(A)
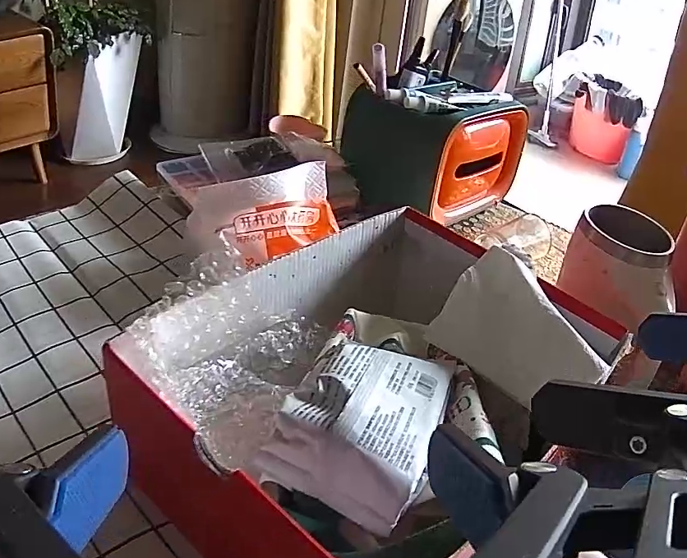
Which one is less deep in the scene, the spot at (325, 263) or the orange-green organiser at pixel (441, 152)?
spot at (325, 263)
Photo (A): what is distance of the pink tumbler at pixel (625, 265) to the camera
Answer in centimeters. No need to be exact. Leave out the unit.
43
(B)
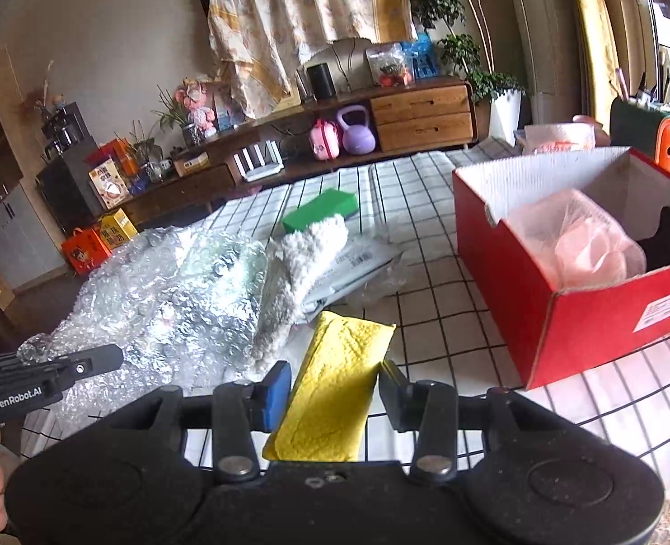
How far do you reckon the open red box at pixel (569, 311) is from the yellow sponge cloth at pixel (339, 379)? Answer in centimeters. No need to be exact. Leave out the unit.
14
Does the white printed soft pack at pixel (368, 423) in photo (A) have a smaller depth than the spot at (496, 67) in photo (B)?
yes
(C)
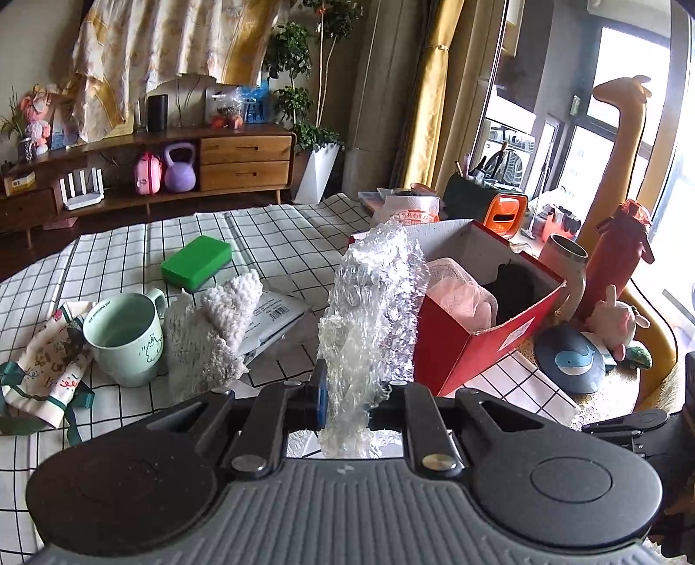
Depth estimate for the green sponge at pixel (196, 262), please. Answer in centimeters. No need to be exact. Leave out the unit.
43
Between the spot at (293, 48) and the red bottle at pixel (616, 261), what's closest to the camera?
red bottle at pixel (616, 261)
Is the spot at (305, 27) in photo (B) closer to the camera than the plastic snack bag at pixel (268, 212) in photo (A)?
no
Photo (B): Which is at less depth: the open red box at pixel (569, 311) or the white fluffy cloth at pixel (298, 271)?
open red box
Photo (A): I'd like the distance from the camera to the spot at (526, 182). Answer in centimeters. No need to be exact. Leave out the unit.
216
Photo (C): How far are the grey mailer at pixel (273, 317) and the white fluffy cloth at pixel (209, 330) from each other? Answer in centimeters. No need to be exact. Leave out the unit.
7
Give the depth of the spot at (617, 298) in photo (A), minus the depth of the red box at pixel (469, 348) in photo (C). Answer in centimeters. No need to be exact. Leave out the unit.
15
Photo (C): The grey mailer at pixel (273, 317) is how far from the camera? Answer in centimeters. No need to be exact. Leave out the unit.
33
